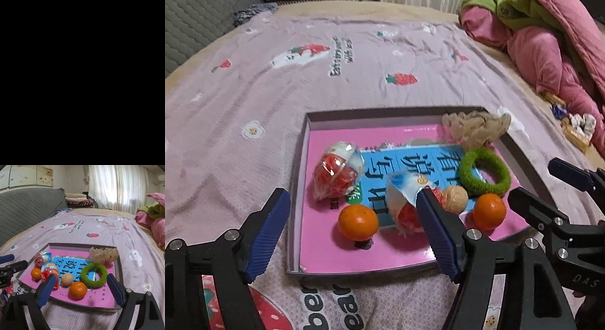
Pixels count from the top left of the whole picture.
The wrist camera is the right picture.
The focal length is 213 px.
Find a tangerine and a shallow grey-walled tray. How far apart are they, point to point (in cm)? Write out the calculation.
Tangerine: at (358, 222), depth ≈ 17.8 cm
Shallow grey-walled tray: at (298, 185), depth ≈ 22.3 cm
Gap in the image plane ≈ 6.8 cm
Depth gap = 22.3 - 17.8 = 4.5 cm
Straight-line distance = sqrt(gap in the image plane^2 + depth gap^2) = sqrt(6.8^2 + 4.5^2) = 8.2 cm
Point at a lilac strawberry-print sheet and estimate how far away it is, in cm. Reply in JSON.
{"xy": [296, 78], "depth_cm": 42.8}
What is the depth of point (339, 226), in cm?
18.4
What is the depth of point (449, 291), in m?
0.15
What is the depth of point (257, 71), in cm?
43.4
